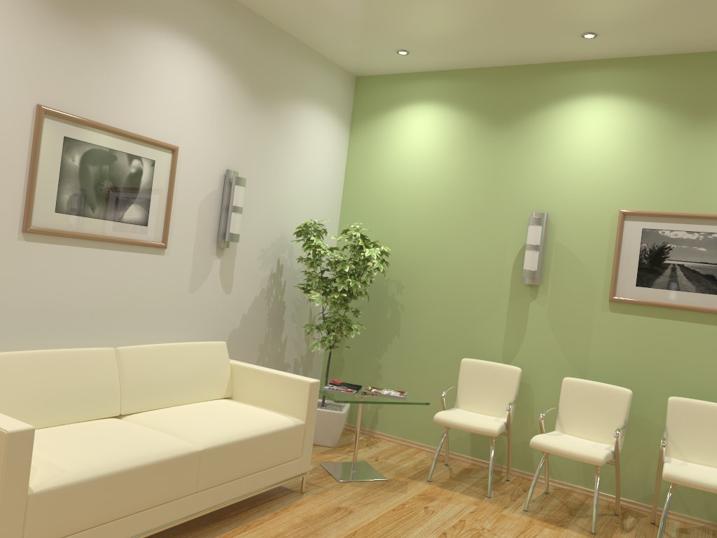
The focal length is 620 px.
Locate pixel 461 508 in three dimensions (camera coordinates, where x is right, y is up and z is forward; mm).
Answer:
(682, -1590, 4129)

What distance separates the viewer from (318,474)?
14.6ft

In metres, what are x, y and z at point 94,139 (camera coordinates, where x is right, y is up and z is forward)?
(-1.56, 0.77, 3.67)

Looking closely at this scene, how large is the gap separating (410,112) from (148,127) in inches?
100

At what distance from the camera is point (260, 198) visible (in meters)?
5.00

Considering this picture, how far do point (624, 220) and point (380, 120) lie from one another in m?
2.37

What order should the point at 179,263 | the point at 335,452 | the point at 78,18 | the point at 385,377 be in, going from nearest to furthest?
the point at 78,18 < the point at 179,263 < the point at 335,452 < the point at 385,377

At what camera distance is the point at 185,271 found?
14.4ft

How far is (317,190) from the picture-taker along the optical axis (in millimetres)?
5654

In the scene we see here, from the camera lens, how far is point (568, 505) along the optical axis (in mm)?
4432

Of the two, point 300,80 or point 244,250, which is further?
point 300,80

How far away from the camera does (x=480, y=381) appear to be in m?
4.98

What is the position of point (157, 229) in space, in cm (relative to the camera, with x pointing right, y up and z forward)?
(-134, 26, 414)

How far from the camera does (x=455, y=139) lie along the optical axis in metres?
5.44

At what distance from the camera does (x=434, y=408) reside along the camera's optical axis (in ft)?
17.7

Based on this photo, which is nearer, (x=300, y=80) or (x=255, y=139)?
(x=255, y=139)

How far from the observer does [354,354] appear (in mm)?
5828

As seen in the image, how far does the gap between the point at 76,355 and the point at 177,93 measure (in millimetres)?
1863

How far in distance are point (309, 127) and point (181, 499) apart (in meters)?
3.39

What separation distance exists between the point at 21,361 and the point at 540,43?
4.06 meters

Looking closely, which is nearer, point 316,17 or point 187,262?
point 187,262

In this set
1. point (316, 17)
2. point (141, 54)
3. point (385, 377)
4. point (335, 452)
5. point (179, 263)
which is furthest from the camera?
point (385, 377)

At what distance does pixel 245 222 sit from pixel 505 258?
2143mm
